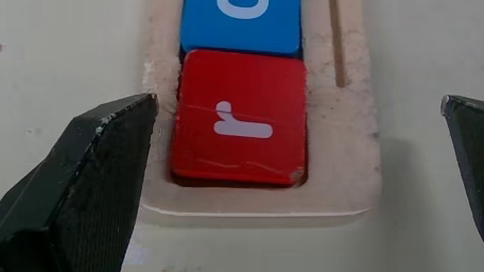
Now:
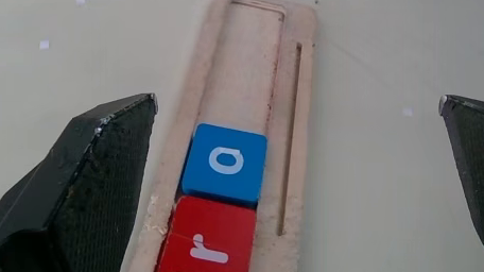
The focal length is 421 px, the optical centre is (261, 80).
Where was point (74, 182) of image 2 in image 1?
on the gripper
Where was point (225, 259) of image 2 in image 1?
moved
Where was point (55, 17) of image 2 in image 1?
out of view
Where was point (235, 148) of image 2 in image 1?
moved
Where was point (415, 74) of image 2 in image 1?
out of view
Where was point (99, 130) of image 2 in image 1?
on the gripper
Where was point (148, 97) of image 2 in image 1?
on the gripper
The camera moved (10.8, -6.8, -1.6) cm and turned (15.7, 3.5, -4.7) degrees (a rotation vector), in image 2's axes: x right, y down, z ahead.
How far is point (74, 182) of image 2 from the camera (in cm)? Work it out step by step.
Match in image 1: it moves with the camera, so can't triangulate
Estimated depth ≈ 6.4 cm
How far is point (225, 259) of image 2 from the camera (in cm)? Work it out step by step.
Match in image 1: it moved, so can't triangulate
Estimated depth ≈ 14.8 cm
